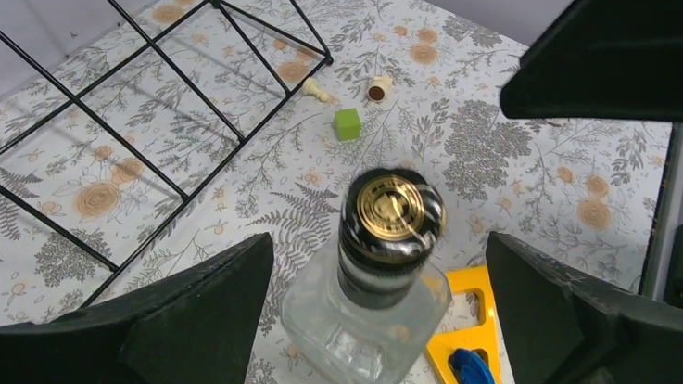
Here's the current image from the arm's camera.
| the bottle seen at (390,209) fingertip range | 46 mm |
